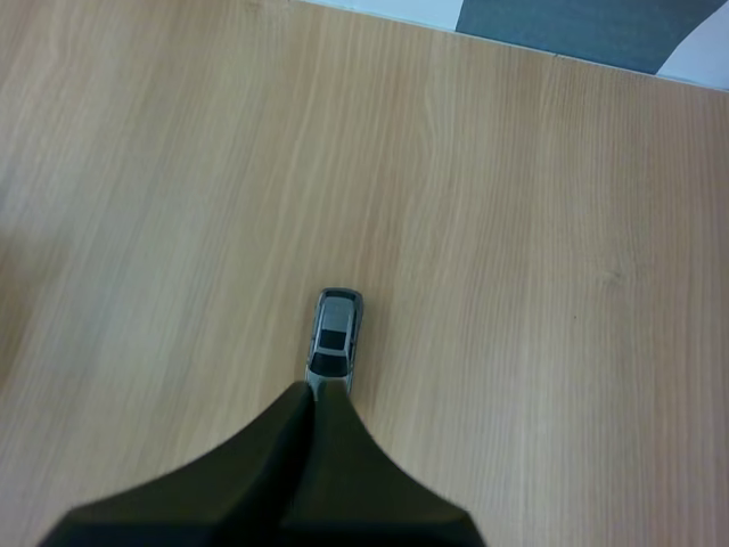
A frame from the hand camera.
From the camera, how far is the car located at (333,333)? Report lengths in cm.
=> 24.1
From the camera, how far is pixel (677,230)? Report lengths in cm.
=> 29.8
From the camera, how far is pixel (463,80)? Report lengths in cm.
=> 30.9
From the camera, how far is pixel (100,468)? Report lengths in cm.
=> 23.4
